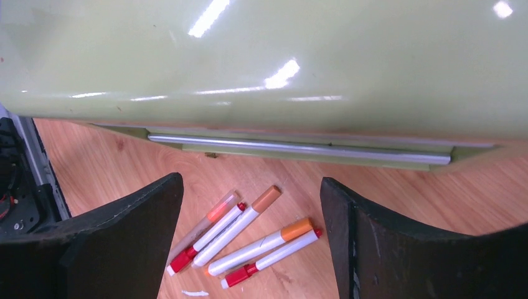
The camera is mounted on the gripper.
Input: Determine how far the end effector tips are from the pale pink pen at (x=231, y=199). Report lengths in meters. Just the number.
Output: 0.141
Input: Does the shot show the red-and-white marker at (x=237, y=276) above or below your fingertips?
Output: below
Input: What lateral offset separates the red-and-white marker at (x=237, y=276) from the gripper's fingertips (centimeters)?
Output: left: 1.7
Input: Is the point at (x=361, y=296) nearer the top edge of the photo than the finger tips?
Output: no
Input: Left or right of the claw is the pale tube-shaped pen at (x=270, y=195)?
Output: right
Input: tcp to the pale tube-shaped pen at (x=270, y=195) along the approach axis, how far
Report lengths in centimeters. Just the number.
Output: 5.4
